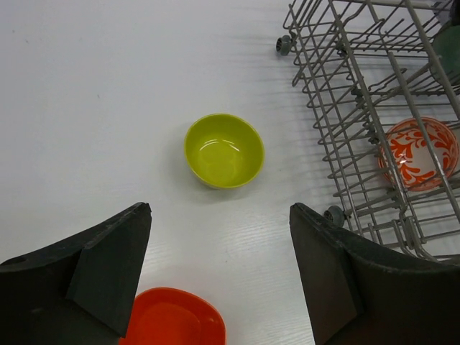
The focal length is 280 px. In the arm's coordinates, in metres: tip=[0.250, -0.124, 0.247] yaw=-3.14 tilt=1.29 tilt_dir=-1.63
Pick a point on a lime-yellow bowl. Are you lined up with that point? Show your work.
Lime-yellow bowl: at (224, 152)
Spot straight below the gripper: (189, 258)
Offset right in the image ≈ 0.044 m
Offset up in the image ≈ 0.157 m
Image right, in the arm's axes = (cos(yaw), sin(yaw)) = (cos(-3.14), sin(-3.14)) = (-1.000, -0.002)
Image up, in the arm's axes = (-sin(yaw), cos(yaw)) = (0.002, -1.000)
Move = offset right × image right + offset up × image up = 0.044 × (-1.000, -0.002) + 0.157 × (0.002, -1.000) = (-0.044, -0.157) m
Goal = tip + move = (0.250, -0.124) + (-0.044, -0.157) = (0.206, -0.281) m
Distance to move = √((-0.044)² + (-0.157)²) = 0.163 m
Lined up (within 0.02 m)? 0.163 ≥ 0.02, so no
